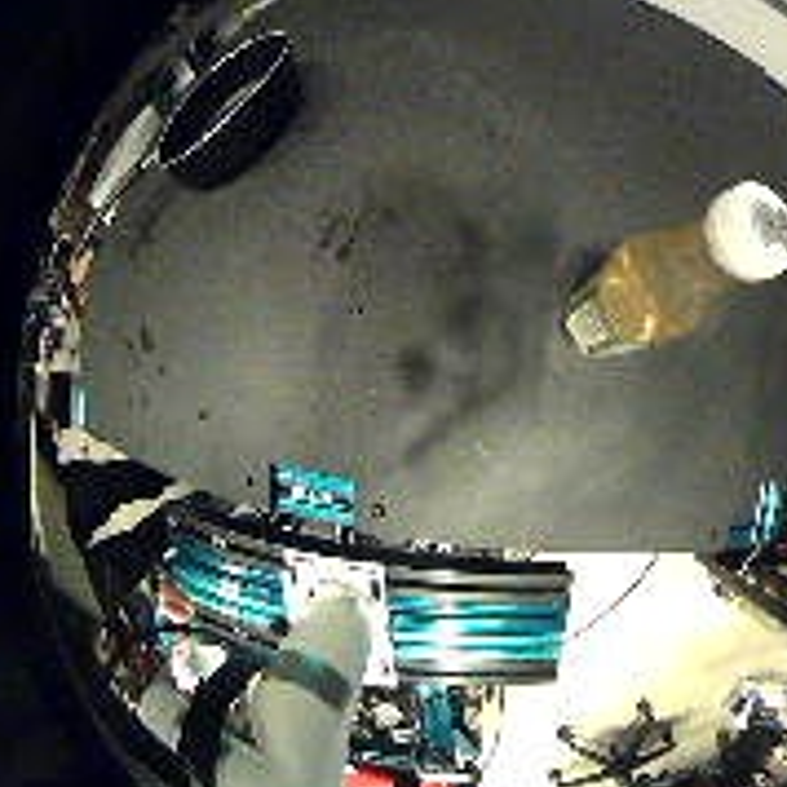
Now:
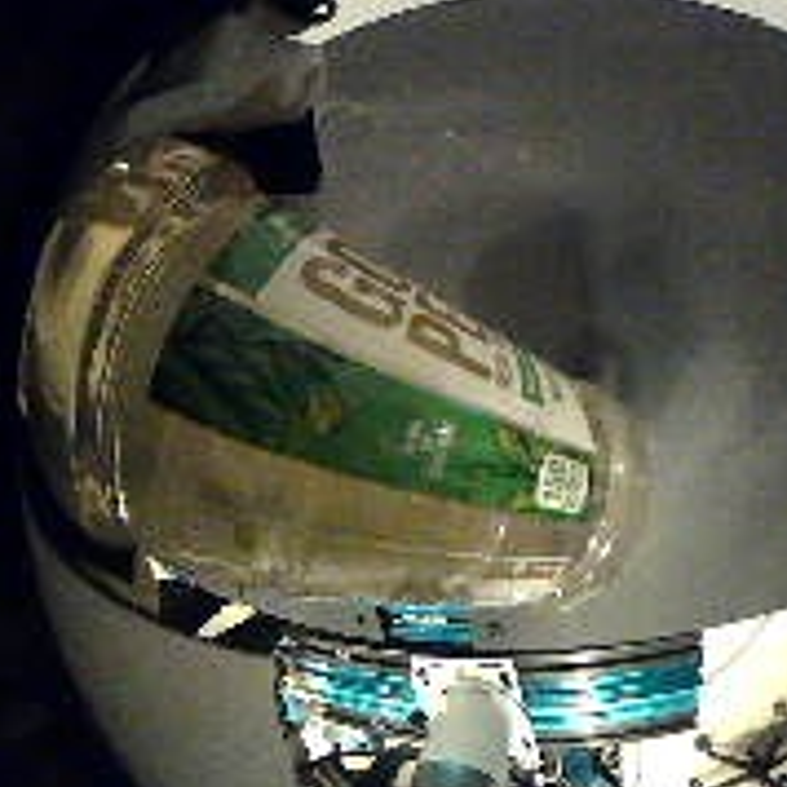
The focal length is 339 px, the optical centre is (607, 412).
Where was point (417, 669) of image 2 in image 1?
[289, 564]
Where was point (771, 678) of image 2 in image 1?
[634, 678]
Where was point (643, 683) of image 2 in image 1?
[507, 620]
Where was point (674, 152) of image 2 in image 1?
[639, 151]
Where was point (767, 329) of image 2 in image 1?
hidden
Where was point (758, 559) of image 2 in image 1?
[628, 494]
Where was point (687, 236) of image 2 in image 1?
[628, 217]
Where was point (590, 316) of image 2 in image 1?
[531, 252]
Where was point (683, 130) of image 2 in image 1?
[653, 137]
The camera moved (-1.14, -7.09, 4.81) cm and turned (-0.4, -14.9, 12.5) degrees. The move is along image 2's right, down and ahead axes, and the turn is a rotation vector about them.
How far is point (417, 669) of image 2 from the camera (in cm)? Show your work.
Match in image 1: (289, 564)
Lens distortion: too large to triangulate
Depth by eye ~ 33.5 cm
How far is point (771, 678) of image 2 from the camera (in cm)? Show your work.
Match in image 1: (634, 678)
Lens distortion: too large to triangulate
Depth by eye ~ 119.6 cm
